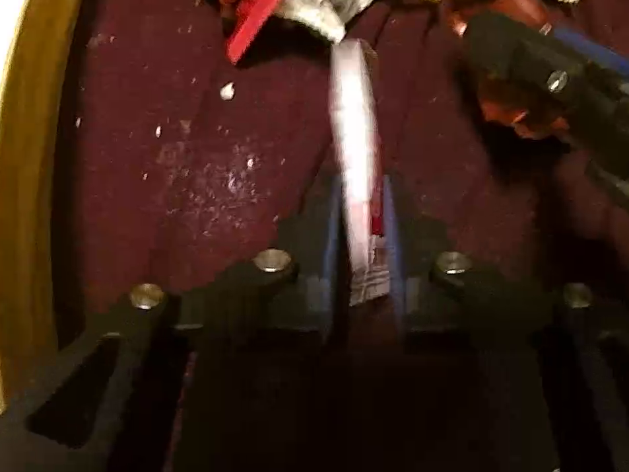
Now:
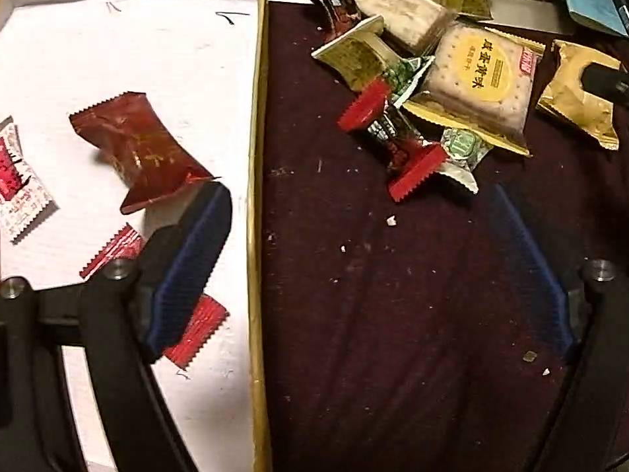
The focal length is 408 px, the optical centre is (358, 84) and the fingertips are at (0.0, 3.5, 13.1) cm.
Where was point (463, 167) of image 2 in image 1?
[321, 5]
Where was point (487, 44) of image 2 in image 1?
out of view
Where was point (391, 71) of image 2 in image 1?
out of view
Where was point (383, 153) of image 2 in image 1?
out of view
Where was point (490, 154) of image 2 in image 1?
out of view
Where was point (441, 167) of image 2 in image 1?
[288, 7]
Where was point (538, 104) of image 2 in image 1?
out of view
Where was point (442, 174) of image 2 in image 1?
[292, 18]
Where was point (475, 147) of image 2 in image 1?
out of view
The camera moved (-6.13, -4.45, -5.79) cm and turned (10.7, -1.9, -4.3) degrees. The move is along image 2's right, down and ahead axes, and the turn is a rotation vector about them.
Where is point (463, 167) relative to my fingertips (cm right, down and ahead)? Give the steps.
Match in image 1: (321, 5)
Lens distortion: small
Corrected for the turn = (321, 5) rotated by (-10.7, 1.9, 4.3) degrees = (338, 80)
Shift in x = 338 - 463 = -125 px
Pixels from centre = 338 - 358 = -20 px
Depth = (focal length * move right - pixels from centre * move ahead) / shift = (408 * (-6.13) - (-20) * (-5.79)) / (-125) = (-2501.04 - 115.8) / (-125) = -2616.84 / (-125) = 20.9 cm
Right of the camera ≈ 5.6 cm
Down from the camera ≈ 4.4 cm
Offset = (right, down, depth) - fingertips = (5.6, 4.4, 20.9) - (0.0, 3.5, 13.1) = (5.6, 0.9, 7.8) cm
Between the fingers? no
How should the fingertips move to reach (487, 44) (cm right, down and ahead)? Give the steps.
Match in image 1: out of view, so can't triangulate
Estimated depth ≈ 26.6 cm
Right of the camera ≈ 8.7 cm
Down from the camera ≈ -2.7 cm
Offset = (right, down, depth) - fingertips = (8.7, -2.7, 26.6) - (0.0, 3.5, 13.1) = (8.7, -6.2, 13.5) cm
Between the fingers? no
